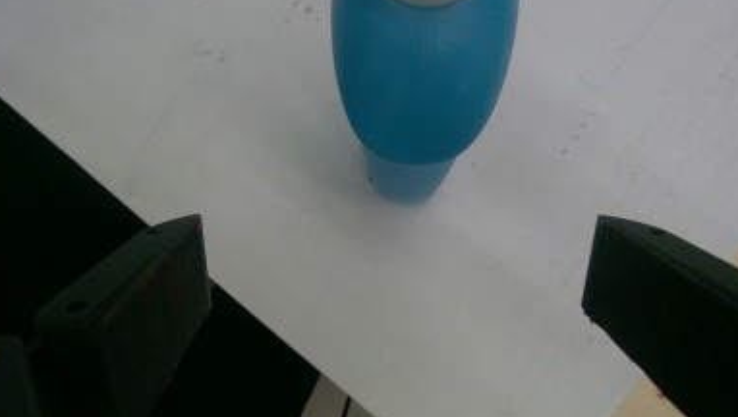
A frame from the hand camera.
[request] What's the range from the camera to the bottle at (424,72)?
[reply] 4 in
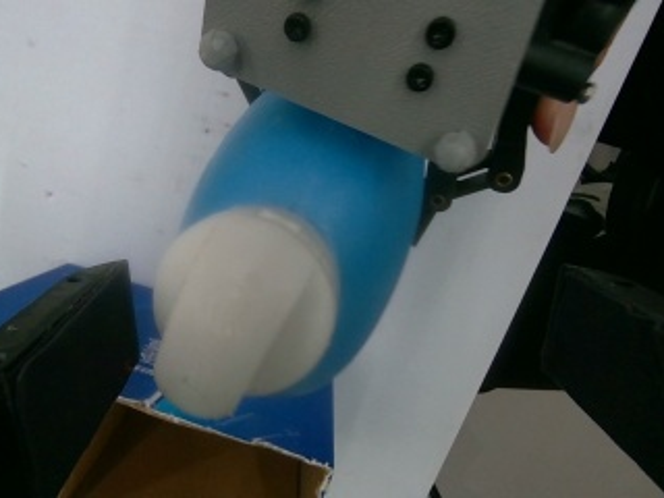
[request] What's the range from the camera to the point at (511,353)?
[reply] 19 in
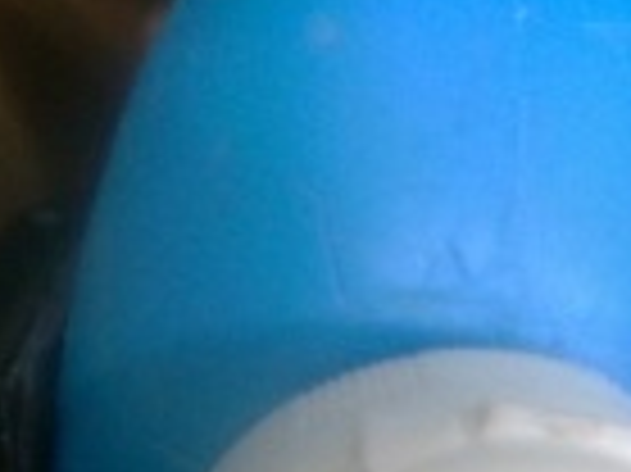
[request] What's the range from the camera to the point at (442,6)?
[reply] 3 in
